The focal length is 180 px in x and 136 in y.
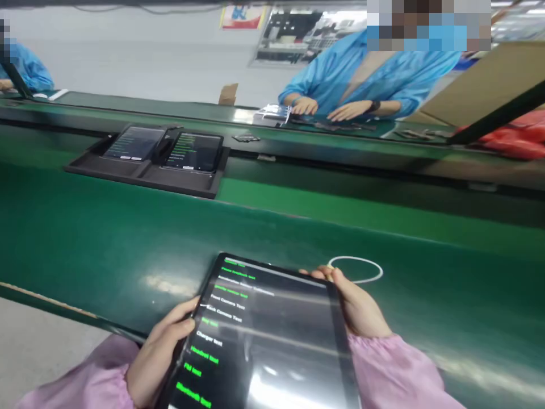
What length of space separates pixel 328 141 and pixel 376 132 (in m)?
0.334

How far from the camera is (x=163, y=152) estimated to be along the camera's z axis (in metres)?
0.482

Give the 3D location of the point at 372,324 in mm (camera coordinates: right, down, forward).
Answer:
(104, 190, 303)

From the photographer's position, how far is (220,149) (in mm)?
584

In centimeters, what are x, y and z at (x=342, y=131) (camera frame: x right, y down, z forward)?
(26.0, -41.4, 103.1)

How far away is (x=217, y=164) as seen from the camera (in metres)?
0.517

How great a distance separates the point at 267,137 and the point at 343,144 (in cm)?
26.2

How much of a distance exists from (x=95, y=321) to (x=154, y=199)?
307mm

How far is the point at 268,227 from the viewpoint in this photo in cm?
42.6

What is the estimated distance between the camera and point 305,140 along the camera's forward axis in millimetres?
855

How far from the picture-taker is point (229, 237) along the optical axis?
379 mm

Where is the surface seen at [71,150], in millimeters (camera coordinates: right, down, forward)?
(-572, -235, 350)

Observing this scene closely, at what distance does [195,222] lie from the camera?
1.219ft

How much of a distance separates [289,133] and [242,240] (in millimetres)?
717

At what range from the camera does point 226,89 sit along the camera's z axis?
1.247 m

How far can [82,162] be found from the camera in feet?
1.062

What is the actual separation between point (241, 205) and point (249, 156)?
0.304 metres

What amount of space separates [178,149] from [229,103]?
3.546 ft
